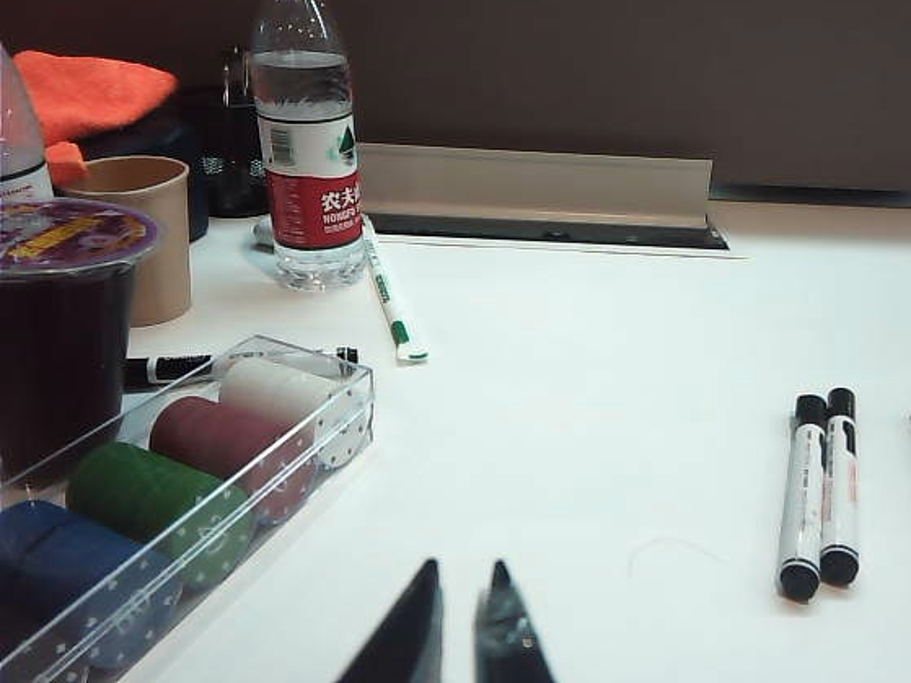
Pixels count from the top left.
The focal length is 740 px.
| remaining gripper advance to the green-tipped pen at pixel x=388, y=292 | 0.39 m. |
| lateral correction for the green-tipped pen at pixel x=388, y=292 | Left. |
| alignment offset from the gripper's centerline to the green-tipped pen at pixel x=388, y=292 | Left: 0.10 m and down: 0.17 m. |
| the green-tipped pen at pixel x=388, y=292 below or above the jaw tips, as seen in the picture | Above. |
